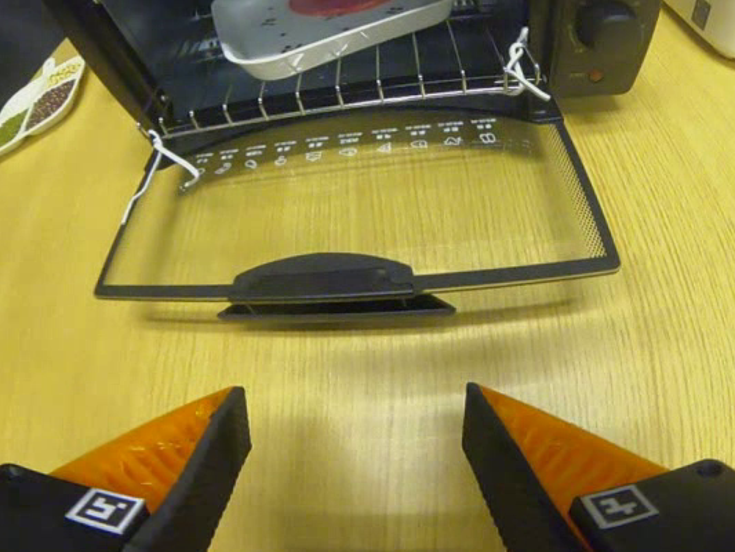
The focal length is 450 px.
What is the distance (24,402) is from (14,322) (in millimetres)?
79

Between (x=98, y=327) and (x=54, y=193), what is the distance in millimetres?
187

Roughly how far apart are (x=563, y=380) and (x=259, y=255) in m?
0.167

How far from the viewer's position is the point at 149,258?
0.245 m

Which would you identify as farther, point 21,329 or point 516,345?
point 21,329

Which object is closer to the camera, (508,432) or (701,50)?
(508,432)

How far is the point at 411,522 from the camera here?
0.151 m

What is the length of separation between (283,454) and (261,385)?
4.0 cm

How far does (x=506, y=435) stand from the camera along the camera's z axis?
0.387 feet

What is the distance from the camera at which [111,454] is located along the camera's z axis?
0.319 feet

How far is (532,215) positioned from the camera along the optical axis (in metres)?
0.219

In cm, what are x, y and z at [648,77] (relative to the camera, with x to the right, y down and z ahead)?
(22.2, -16.6, 26.0)

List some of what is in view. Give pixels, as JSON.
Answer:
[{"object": "pale tray", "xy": [334, 11]}, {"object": "wire rack", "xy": [350, 83]}]

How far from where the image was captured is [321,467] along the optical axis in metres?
0.172

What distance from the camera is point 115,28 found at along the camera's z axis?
189 millimetres

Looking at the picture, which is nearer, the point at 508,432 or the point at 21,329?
the point at 508,432

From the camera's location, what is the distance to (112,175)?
0.311 m

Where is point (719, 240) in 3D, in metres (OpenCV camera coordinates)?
(0.191, -0.013, 0.184)
